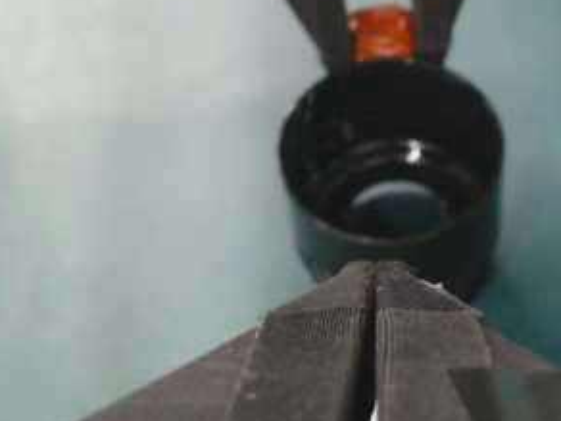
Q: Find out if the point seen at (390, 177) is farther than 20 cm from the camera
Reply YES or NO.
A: YES
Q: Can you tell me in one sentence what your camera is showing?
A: A shiny black, hollow cylinder with a round opening inside sits on a pale blue-green surface, with grey gripper fingers in front of it and dark prongs with an orange-red piece between them behind it.
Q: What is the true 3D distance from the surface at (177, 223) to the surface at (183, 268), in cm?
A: 2.0 cm
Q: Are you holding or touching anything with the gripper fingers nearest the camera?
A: My fingertips are nearly closed at the near side of the black cylinder, but I can't tell for sure whether they are gripping or touching it.
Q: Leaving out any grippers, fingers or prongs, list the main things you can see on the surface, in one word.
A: Cylinder
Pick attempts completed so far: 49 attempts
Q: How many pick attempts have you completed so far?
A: 49 attempts
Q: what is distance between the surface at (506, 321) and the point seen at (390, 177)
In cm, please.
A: 6.9 cm
